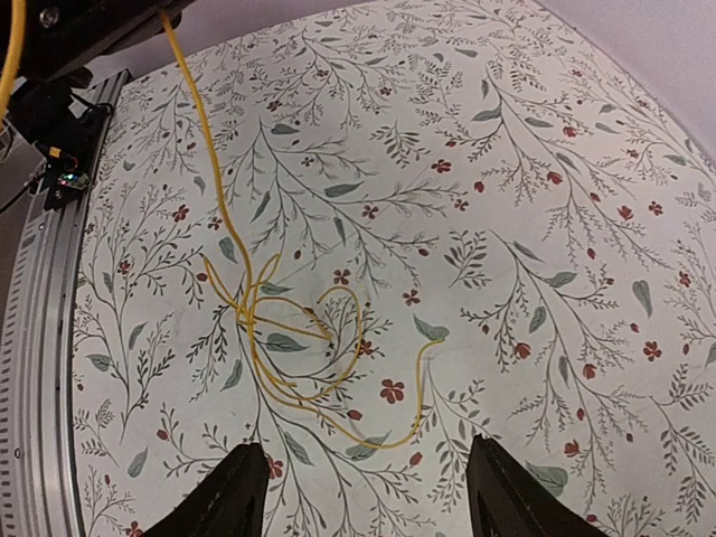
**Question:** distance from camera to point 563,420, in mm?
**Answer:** Around 215 mm.

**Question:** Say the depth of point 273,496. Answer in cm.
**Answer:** Around 21.6 cm.

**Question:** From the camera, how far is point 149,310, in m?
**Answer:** Around 0.293 m.

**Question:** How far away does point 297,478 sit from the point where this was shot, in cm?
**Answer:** Around 22.0 cm.

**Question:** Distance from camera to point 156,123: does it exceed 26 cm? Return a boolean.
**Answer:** True

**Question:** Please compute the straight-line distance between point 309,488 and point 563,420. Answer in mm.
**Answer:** Around 173 mm.

